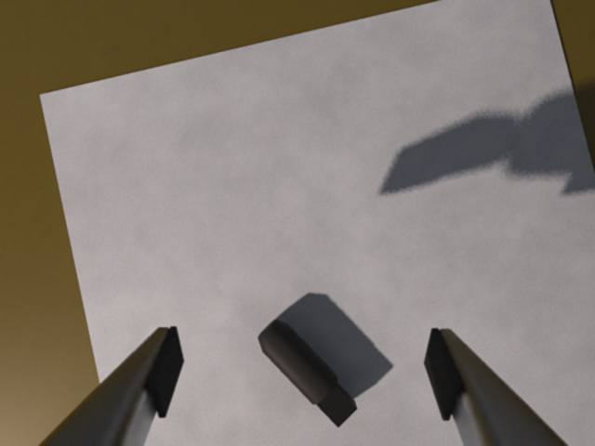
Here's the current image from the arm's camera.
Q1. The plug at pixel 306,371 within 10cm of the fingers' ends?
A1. Yes.

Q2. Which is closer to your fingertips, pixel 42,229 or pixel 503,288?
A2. Pixel 503,288.

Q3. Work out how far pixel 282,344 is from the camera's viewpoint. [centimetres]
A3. About 17.6cm from the camera.

